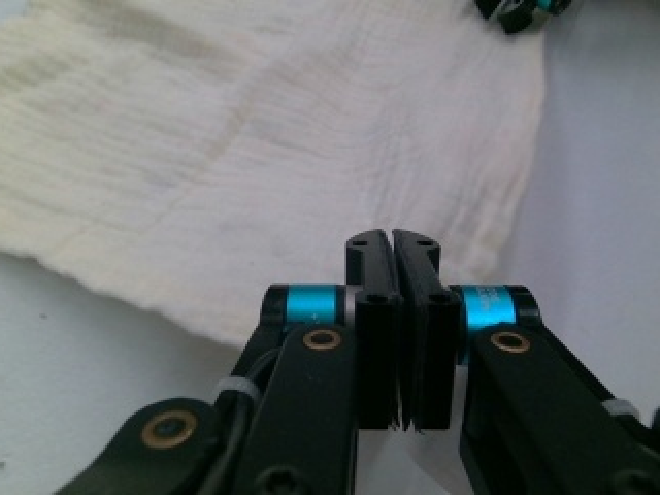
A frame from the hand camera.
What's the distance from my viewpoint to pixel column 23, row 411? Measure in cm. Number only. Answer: 14.3
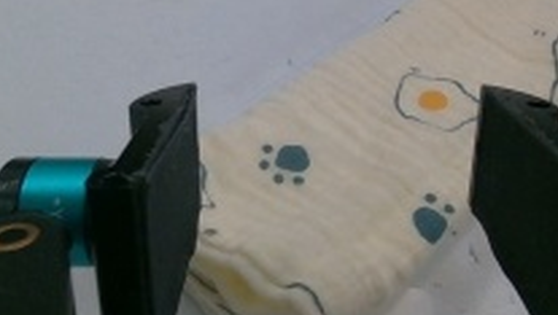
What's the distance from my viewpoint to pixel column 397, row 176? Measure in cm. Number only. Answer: 17.2
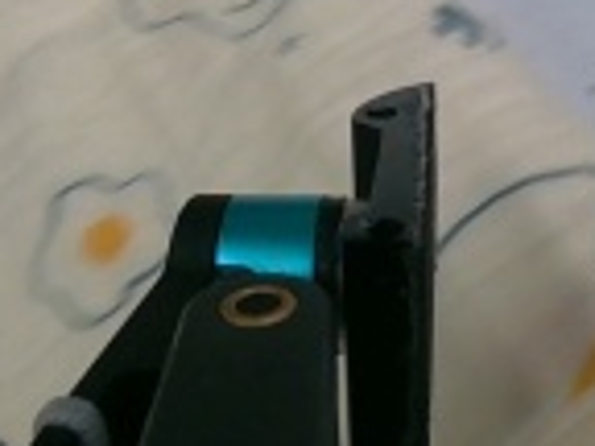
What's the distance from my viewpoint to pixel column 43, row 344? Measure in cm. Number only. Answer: 17.0
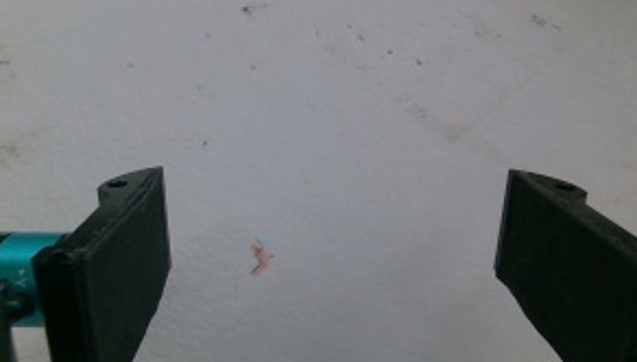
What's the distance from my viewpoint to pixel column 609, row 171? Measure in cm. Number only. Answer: 19.0
